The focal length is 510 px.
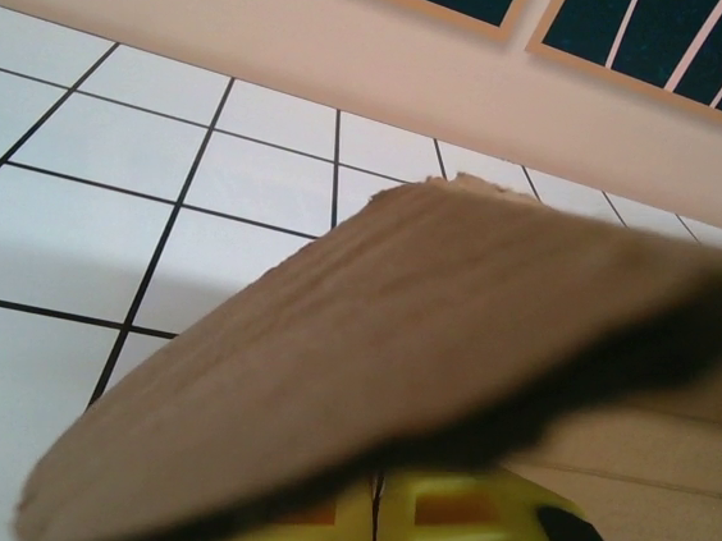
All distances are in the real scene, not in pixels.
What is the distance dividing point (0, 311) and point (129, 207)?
0.10m

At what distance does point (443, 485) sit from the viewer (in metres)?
0.07

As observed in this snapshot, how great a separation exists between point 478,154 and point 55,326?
407 millimetres

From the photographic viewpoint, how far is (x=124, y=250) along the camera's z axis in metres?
0.27

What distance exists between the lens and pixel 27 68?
36.5cm

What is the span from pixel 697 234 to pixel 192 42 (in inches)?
21.74

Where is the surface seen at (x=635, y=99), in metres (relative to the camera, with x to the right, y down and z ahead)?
(0.271, -0.169, 0.495)

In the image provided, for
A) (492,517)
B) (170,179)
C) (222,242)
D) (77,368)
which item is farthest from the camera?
(170,179)

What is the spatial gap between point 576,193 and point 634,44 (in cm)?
14.5

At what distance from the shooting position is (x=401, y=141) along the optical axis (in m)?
0.47

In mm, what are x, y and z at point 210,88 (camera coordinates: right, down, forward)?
(-128, -154, 429)

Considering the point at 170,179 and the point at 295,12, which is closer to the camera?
the point at 170,179

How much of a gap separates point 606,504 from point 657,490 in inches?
1.18

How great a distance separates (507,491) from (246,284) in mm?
232

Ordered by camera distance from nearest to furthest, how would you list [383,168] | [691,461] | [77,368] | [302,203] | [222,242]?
1. [77,368]
2. [691,461]
3. [222,242]
4. [302,203]
5. [383,168]

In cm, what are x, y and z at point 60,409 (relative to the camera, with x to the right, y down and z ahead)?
(-12.1, 5.6, 20.2)

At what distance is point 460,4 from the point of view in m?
0.43

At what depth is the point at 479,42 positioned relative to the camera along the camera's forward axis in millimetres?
455

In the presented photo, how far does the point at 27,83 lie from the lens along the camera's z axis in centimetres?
35.2

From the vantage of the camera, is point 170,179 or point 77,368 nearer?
point 77,368

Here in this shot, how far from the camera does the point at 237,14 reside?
1.422ft

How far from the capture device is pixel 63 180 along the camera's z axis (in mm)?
294

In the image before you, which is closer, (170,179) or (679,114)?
(170,179)
